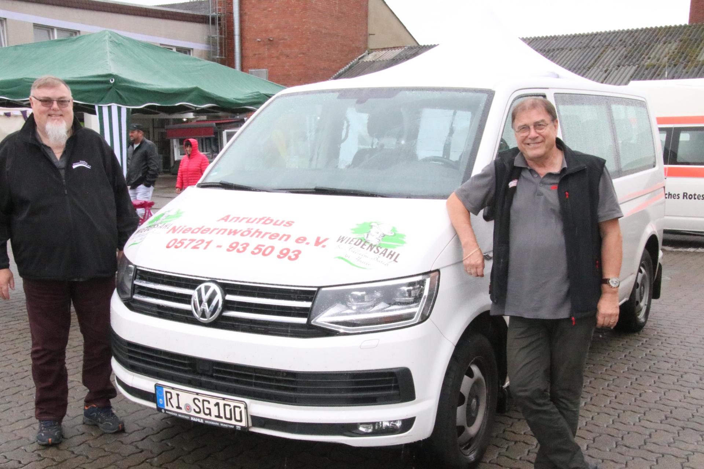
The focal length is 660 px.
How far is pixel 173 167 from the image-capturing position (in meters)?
28.7

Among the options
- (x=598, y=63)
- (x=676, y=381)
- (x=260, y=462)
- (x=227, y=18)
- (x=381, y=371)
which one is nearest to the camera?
(x=381, y=371)

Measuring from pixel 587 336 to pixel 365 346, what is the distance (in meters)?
1.08

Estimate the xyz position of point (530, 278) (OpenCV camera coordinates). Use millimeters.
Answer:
(817, 202, 3039)

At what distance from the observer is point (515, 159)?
311cm

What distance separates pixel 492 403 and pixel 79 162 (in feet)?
8.81

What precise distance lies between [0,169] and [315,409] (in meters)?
2.24

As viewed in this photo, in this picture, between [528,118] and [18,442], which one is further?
[18,442]

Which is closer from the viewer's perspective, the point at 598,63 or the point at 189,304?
the point at 189,304

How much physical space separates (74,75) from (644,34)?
74.9 ft

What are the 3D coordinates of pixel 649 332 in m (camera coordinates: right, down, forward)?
(2.83, 0.94, 6.31)

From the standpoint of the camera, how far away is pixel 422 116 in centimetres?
390

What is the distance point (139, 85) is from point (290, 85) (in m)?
19.1

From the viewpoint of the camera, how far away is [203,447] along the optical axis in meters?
3.79

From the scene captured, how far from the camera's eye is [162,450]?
3750 millimetres

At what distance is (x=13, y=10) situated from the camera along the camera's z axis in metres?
22.9

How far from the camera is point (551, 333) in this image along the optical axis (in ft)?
10.3

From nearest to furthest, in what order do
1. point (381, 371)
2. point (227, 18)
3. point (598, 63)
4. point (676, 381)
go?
point (381, 371) < point (676, 381) < point (598, 63) < point (227, 18)

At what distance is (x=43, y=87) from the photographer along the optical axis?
3.68 metres

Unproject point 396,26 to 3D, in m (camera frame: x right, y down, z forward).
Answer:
(2.25, -10.53, 33.56)

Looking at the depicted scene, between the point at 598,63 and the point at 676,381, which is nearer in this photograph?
the point at 676,381

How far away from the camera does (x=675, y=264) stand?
10102mm

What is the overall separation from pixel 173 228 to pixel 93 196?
661 millimetres
